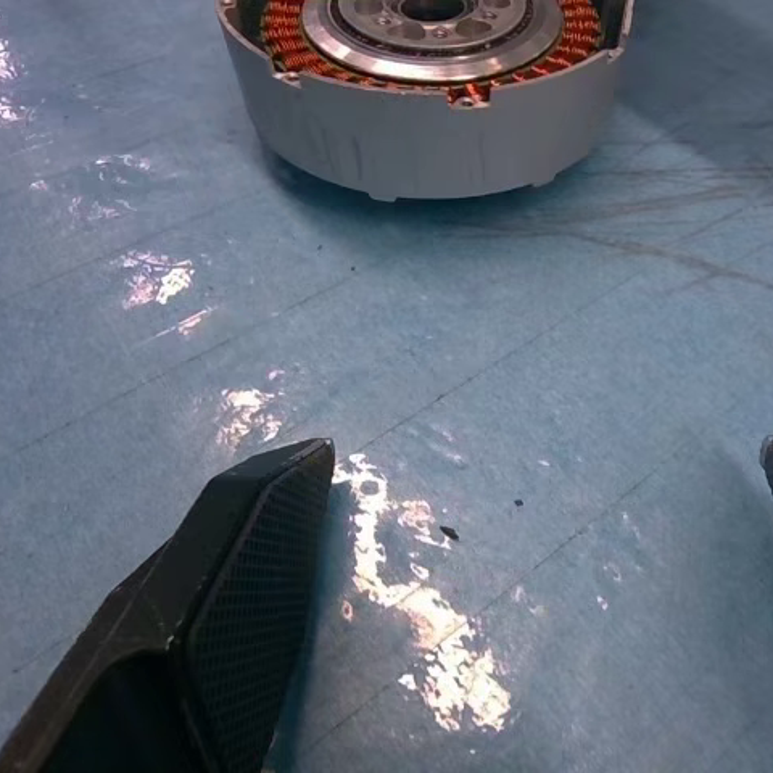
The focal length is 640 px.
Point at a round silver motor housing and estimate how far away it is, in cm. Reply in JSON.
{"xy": [390, 144], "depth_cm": 12.4}
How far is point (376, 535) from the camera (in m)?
0.104
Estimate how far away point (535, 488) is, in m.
0.110
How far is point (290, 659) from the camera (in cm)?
8.4
